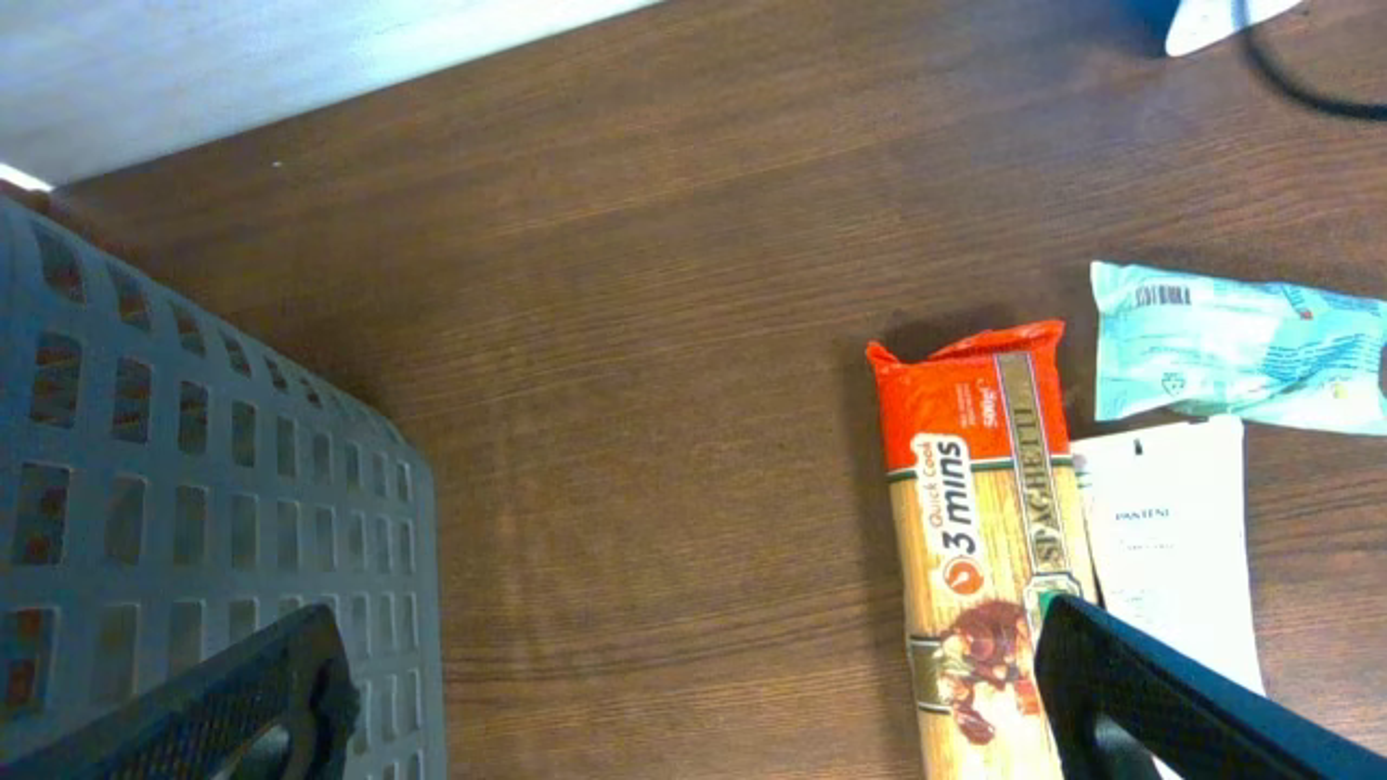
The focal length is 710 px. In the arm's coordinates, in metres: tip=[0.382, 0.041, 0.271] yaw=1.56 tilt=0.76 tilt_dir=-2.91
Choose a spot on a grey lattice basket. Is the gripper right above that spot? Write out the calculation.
Grey lattice basket: at (219, 495)
Going straight down, the gripper lands at: (812, 607)
Error right in the image ~ -0.181 m
Error up in the image ~ 0.035 m
Image right, in the arm's axes = (cos(yaw), sin(yaw)) = (cos(1.56), sin(1.56)) = (0.011, 1.000)
Image up, in the arm's axes = (-sin(yaw), cos(yaw)) = (-1.000, 0.011)
Move = error right * image right + error up * image up = -0.181 * (0.011, 1.000) + 0.035 * (-1.000, 0.011) = (-0.037, -0.181) m
New position = tip + move = (0.382, 0.041) + (-0.037, -0.181) = (0.345, -0.140) m
Length of the move = sqrt((-0.037)**2 + (-0.181)**2) = 0.185 m
Lined up (within 0.02 m)? 0.185 >= 0.02, so no
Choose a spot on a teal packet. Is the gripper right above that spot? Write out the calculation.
Teal packet: at (1260, 354)
Going straight down, the gripper lands at: (812, 607)
Error right in the image ~ 0.207 m
Error up in the image ~ 0.112 m
Image right, in the arm's axes = (cos(yaw), sin(yaw)) = (cos(1.56), sin(1.56)) = (0.011, 1.000)
Image up, in the arm's axes = (-sin(yaw), cos(yaw)) = (-1.000, 0.011)
Move = error right * image right + error up * image up = 0.207 * (0.011, 1.000) + 0.112 * (-1.000, 0.011) = (-0.110, 0.208) m
New position = tip + move = (0.382, 0.041) + (-0.110, 0.208) = (0.272, 0.249) m
Length of the move = sqrt((-0.110)**2 + 0.208**2) = 0.235 m
Lined up (within 0.02 m)? 0.235 >= 0.02, so no
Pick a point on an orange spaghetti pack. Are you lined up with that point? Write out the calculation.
Orange spaghetti pack: at (984, 490)
Going straight down, the gripper lands at: (812, 607)
Error right in the image ~ 0.081 m
Error up in the image ~ 0.053 m
Image right, in the arm's axes = (cos(yaw), sin(yaw)) = (cos(1.56), sin(1.56)) = (0.011, 1.000)
Image up, in the arm's axes = (-sin(yaw), cos(yaw)) = (-1.000, 0.011)
Move = error right * image right + error up * image up = 0.081 * (0.011, 1.000) + 0.053 * (-1.000, 0.011) = (-0.052, 0.082) m
New position = tip + move = (0.382, 0.041) + (-0.052, 0.082) = (0.330, 0.123) m
Length of the move = sqrt((-0.052)**2 + 0.082**2) = 0.097 m
Lined up (within 0.02 m)? 0.097 >= 0.02, so no
